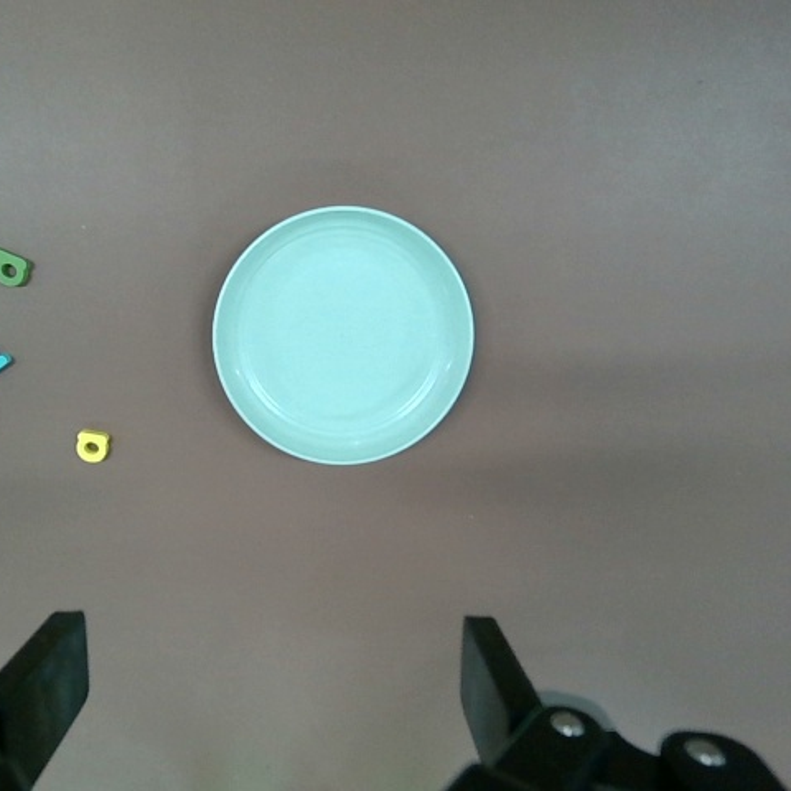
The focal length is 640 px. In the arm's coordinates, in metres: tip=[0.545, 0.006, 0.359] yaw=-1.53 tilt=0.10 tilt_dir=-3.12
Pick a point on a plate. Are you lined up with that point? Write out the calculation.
Plate: at (341, 328)
Where the gripper would land: (304, 375)
Offset right in the image: about 0.030 m
Offset up in the image: about 0.037 m
Image right, in the arm's axes = (cos(yaw), sin(yaw)) = (cos(-1.53), sin(-1.53)) = (0.041, -0.999)
Image up, in the arm's axes = (-sin(yaw), cos(yaw)) = (0.999, 0.041)
Move = offset right * image right + offset up * image up = 0.030 * (0.041, -0.999) + 0.037 * (0.999, 0.041) = (0.038, -0.028) m
Goal = tip + move = (0.545, 0.006) + (0.038, -0.028) = (0.583, -0.022) m
Distance to move = sqrt(0.038^2 + (-0.028)^2) = 0.047 m
Lined up (within 0.02 m)? 0.047 >= 0.02, so no
